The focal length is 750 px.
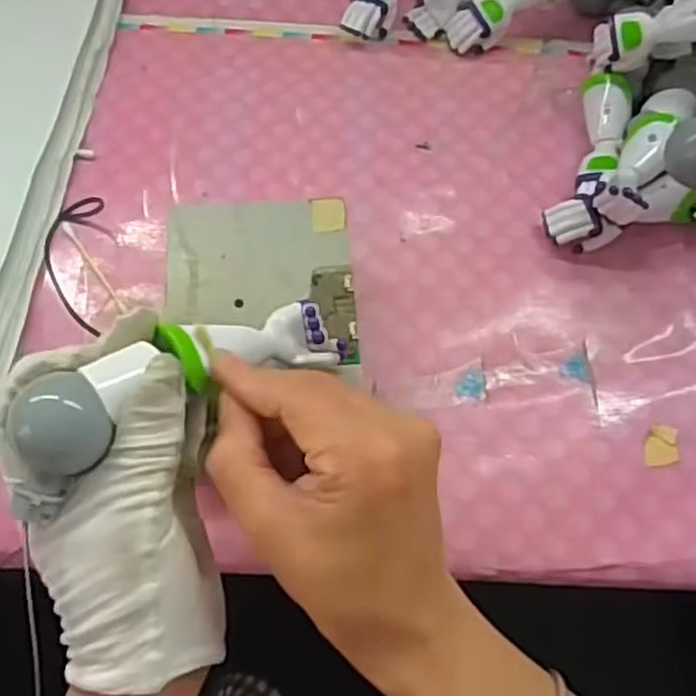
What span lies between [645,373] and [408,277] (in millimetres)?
137

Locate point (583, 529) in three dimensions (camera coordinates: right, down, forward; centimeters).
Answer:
(11.4, 8.7, 37.1)

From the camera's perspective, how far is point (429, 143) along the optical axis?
46.5cm

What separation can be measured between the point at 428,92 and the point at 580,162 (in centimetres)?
10.9

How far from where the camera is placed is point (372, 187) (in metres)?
0.450

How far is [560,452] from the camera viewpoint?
38.3 centimetres

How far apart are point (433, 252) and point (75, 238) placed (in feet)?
0.681

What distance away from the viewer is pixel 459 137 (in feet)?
1.536

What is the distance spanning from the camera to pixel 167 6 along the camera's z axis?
512 mm

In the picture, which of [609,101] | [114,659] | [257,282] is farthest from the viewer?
[609,101]

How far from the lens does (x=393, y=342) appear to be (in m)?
0.409

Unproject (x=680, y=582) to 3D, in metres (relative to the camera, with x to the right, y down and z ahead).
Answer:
(0.159, 0.112, 0.371)

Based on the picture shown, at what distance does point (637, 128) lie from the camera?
43.7 cm

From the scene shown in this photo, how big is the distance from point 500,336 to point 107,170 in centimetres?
25.5

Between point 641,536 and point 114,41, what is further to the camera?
point 114,41

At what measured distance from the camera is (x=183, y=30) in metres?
0.501

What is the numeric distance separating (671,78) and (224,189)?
0.282 m

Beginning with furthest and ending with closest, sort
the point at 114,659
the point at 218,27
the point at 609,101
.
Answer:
the point at 218,27 → the point at 609,101 → the point at 114,659

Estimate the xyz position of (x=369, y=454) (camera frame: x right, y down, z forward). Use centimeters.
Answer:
(0.7, 3.4, 24.6)

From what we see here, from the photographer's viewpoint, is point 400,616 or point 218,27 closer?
point 400,616

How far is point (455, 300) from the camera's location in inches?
16.51

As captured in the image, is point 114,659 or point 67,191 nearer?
point 114,659

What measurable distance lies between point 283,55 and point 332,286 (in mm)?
220
